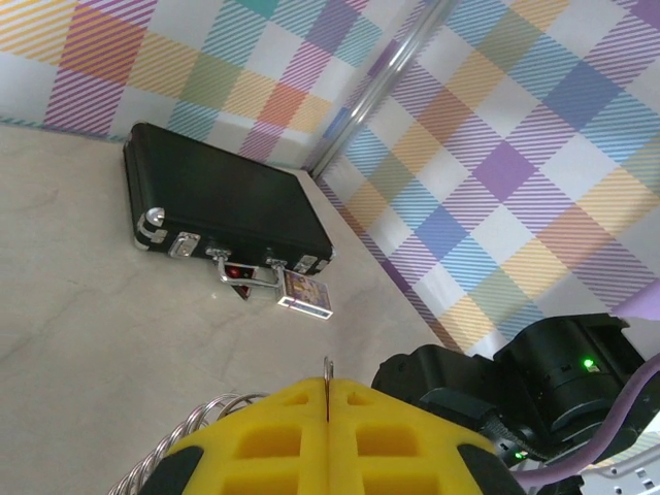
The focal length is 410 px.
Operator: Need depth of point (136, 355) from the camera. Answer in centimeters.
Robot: 39.8 centimetres.
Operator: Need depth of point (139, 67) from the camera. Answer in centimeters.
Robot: 58.3 centimetres.
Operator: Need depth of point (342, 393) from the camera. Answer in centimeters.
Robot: 8.2 centimetres.
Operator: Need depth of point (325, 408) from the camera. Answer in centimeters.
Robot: 7.5 centimetres.
